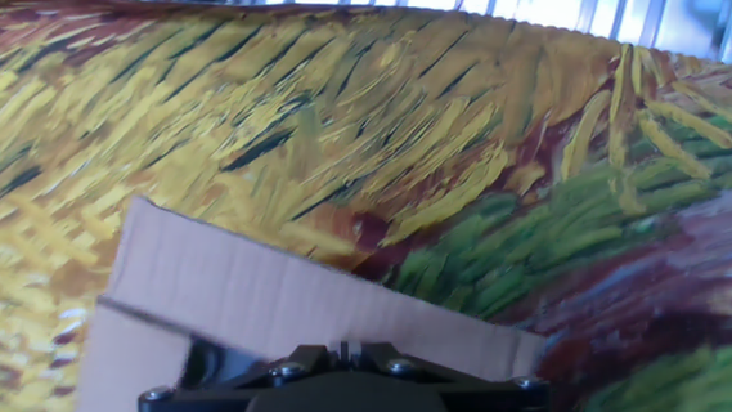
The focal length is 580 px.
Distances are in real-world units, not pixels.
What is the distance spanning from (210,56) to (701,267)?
0.359 m

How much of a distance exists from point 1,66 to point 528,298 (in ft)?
1.430

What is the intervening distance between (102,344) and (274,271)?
0.104 meters

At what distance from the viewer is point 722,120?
362 millimetres

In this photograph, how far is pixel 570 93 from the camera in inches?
14.86

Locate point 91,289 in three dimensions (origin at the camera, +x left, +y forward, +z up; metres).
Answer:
(0.212, 0.450, -0.064)

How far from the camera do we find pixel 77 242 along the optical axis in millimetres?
450

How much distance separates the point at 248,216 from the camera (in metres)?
0.423

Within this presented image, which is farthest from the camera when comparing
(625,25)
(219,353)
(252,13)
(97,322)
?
(252,13)

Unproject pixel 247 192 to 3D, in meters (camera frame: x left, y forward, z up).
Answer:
(0.086, 0.422, 0.010)

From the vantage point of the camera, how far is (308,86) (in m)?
0.410

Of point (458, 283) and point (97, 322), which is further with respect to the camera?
point (458, 283)

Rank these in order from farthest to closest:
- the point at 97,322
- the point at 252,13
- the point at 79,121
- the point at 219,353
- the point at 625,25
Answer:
the point at 79,121 > the point at 252,13 > the point at 625,25 > the point at 219,353 > the point at 97,322

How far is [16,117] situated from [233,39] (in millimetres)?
191

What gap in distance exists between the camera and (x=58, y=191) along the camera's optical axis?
0.451 meters

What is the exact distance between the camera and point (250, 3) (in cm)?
41.4

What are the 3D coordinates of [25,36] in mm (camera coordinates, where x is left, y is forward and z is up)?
(267, 449, 132)

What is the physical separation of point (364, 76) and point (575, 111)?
0.141 m

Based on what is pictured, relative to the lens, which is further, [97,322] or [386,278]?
[386,278]

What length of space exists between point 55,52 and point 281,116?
190mm

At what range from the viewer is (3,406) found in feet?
1.543

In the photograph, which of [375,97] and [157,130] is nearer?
[375,97]

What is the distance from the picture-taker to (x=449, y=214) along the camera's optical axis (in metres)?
0.396
